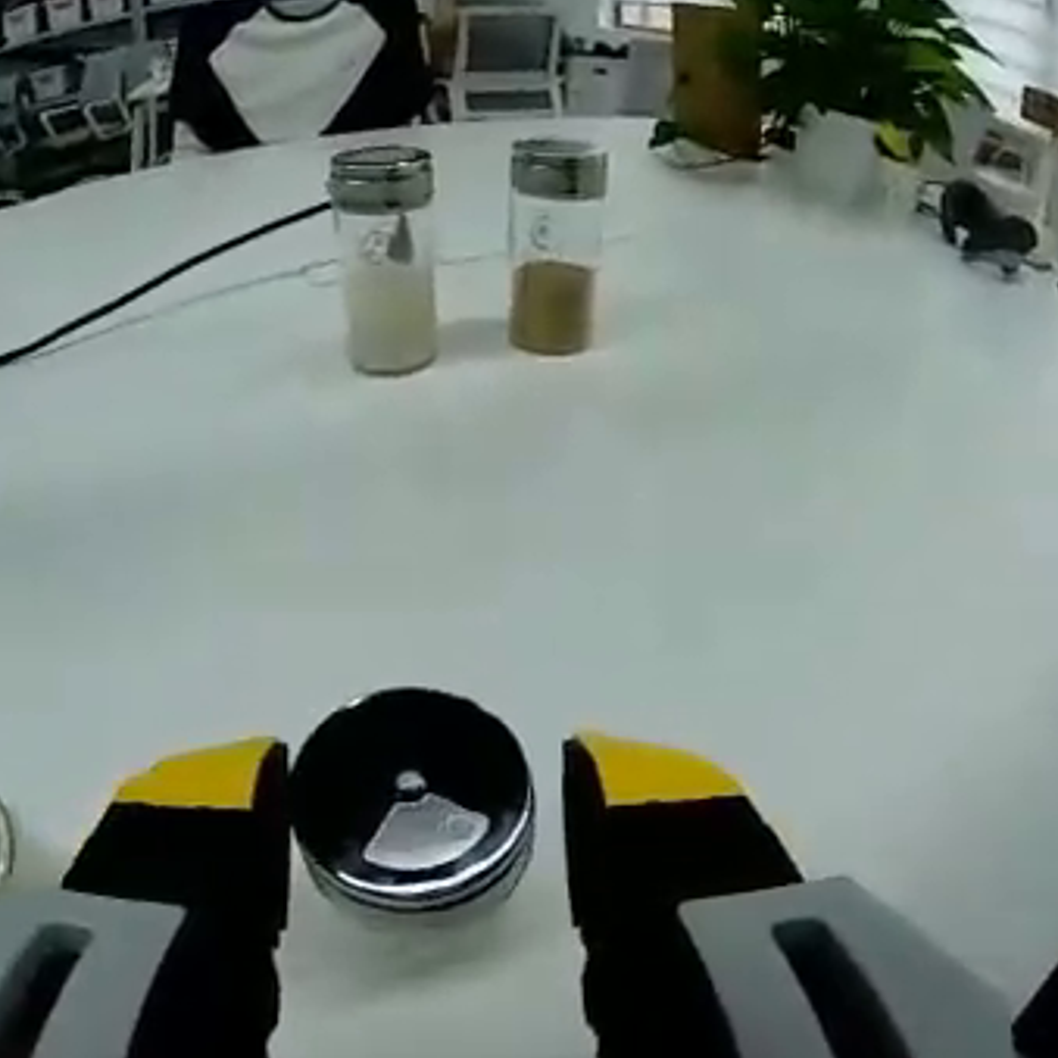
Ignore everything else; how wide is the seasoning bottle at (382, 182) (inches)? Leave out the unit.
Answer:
2
